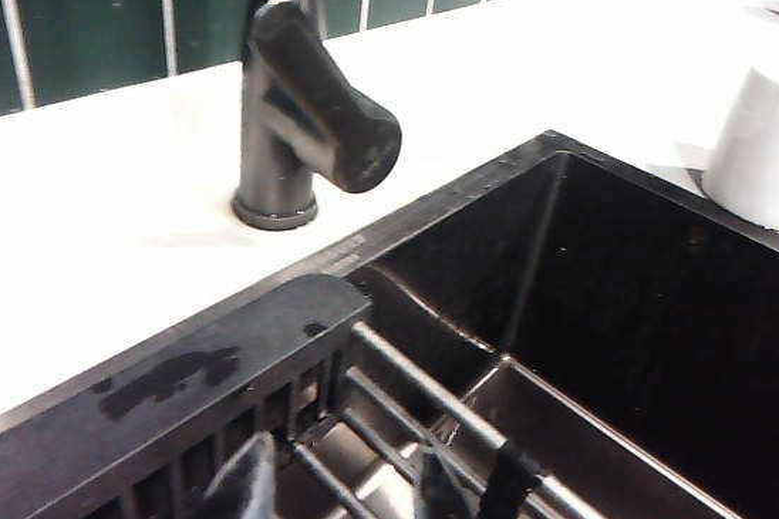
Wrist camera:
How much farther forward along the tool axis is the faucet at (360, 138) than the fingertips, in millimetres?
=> 193
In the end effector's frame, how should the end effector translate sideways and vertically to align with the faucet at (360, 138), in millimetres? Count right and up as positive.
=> [-14, -32]
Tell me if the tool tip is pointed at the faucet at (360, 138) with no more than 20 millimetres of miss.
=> no
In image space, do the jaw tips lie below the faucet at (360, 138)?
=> yes
